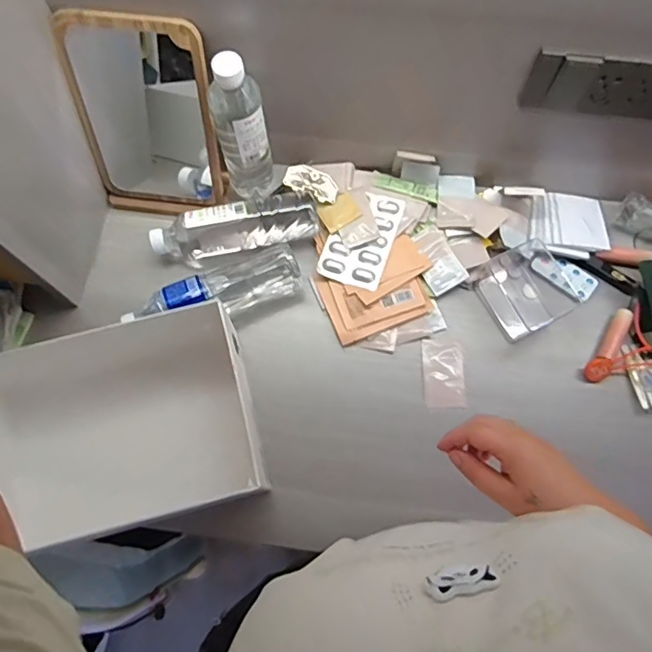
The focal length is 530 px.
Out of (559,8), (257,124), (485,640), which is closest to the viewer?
(485,640)

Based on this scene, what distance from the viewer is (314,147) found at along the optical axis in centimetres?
72.2

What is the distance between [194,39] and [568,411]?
0.605 m

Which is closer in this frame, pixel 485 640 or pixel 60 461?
pixel 485 640

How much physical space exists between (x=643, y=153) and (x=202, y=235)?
589mm

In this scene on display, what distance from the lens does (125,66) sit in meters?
0.746

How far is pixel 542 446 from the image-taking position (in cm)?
46.0

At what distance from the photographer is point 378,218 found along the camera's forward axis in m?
0.702

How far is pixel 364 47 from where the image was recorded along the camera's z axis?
0.589 meters

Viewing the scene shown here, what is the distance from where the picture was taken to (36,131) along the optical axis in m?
0.559

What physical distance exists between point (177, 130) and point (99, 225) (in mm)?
250

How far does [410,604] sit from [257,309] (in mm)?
447

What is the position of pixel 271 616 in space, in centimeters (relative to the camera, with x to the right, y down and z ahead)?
(-3.0, 16.3, 29.8)

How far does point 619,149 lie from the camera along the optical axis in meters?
0.691

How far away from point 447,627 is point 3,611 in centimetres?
20.8

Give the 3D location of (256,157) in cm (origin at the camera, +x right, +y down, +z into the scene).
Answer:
(-8.6, -20.6, 65.2)

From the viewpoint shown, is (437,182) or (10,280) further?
(437,182)

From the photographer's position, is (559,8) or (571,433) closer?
(559,8)

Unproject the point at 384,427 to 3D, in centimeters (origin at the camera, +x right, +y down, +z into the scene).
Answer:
(7.1, 12.5, 65.0)

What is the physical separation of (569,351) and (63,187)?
0.653 m

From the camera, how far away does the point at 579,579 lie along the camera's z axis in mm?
288

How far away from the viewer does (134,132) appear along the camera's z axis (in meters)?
0.787

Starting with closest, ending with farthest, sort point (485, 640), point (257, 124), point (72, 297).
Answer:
point (485, 640) < point (257, 124) < point (72, 297)
